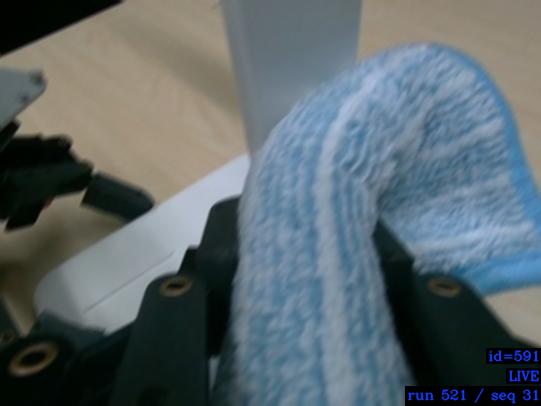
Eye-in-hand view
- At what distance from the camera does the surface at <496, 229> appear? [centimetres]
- I'd say 11.0 cm.
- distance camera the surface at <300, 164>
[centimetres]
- About 8.1 cm.
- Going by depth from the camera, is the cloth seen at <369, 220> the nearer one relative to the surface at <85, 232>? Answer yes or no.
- yes
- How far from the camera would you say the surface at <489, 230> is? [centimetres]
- 11.1 cm.
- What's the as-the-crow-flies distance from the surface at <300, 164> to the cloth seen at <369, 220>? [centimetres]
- Just about 2.0 cm.
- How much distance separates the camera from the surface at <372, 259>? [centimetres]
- About 7.3 cm from the camera.
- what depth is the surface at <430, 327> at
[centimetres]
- About 6.3 cm from the camera.
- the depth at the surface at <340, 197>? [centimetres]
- 7.8 cm or so.
